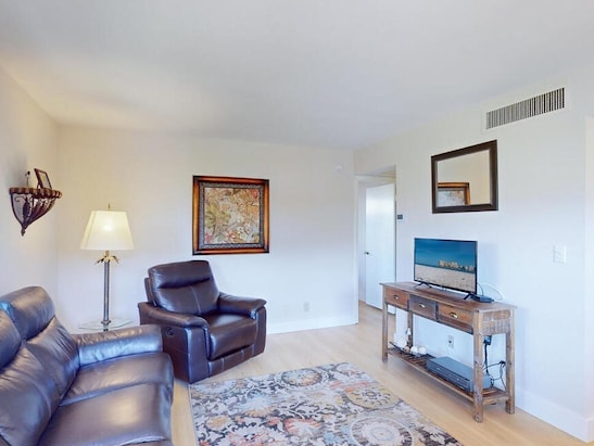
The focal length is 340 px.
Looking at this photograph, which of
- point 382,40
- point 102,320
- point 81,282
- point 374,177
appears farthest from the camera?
point 374,177

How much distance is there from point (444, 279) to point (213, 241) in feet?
8.30

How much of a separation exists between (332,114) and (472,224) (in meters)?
1.59

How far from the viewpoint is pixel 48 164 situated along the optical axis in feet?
10.6

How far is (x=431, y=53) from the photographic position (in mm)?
2089

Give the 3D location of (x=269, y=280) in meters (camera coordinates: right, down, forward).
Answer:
(-0.35, 0.73, 4.38)

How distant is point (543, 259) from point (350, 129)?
7.02ft

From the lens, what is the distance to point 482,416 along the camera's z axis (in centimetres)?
244

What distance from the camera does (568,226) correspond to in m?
2.36

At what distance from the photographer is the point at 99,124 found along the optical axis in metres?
3.52

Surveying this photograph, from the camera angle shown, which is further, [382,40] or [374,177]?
[374,177]

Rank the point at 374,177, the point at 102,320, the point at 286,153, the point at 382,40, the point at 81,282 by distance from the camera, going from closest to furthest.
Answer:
1. the point at 382,40
2. the point at 102,320
3. the point at 81,282
4. the point at 286,153
5. the point at 374,177

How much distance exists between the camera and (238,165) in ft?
13.9

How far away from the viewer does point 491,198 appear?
9.39ft

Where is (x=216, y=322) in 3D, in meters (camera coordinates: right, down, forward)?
(-0.74, 0.91, 3.13)

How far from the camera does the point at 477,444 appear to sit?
2.16 metres

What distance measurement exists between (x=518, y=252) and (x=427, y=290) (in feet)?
2.55

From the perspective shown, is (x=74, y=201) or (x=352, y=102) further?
(x=74, y=201)

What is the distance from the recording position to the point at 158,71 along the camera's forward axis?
2.30 m

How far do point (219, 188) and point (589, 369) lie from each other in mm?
3638

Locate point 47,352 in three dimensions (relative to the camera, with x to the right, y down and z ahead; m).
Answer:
(-1.37, 0.71, 1.86)

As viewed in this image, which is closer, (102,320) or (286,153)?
(102,320)

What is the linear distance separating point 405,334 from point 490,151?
205cm
